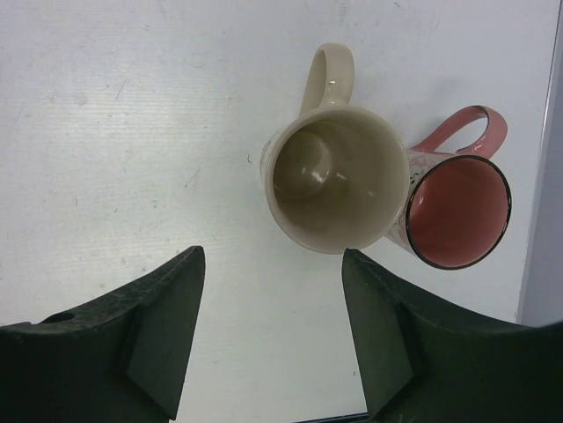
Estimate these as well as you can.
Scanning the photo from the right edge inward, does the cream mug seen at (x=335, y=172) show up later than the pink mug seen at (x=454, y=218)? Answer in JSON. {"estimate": "yes"}
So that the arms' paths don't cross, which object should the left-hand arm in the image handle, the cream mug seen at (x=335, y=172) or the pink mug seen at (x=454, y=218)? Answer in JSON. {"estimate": "the cream mug"}
